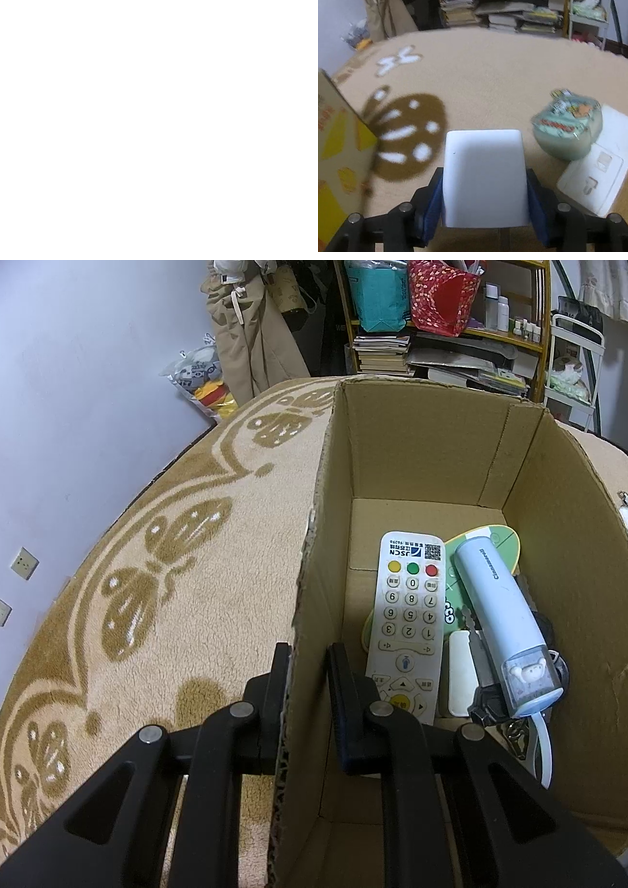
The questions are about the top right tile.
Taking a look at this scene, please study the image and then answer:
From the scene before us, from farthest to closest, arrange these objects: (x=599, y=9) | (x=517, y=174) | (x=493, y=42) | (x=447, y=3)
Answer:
(x=447, y=3) > (x=599, y=9) > (x=493, y=42) > (x=517, y=174)

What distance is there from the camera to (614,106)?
15.8 centimetres

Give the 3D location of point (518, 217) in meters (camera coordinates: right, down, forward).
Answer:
(0.024, 0.051, 0.089)

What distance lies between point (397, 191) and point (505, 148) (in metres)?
0.110

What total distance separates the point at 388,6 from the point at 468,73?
971mm

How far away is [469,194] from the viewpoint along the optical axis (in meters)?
0.098

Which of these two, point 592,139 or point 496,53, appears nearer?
point 592,139

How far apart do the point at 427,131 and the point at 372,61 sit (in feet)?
0.913

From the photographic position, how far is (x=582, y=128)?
4.41 inches

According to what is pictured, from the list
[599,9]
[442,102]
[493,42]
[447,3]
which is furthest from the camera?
[447,3]

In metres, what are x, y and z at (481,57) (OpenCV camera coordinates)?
(0.011, -0.100, 0.252)

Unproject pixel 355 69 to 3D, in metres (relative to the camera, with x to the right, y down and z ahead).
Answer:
(-0.293, -0.137, 0.365)

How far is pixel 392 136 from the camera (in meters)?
0.188

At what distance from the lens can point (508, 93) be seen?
0.647 feet

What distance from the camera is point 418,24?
37.79 inches

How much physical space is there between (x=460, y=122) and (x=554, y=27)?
87.9 centimetres

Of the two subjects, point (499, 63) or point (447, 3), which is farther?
point (447, 3)

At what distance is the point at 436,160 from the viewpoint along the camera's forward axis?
0.163 metres

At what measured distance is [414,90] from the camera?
22.8cm

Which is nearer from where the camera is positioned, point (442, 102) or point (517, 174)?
point (517, 174)

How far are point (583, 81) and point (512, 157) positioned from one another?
0.517ft

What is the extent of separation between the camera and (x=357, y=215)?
6.7 centimetres

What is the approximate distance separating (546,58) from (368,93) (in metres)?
0.274
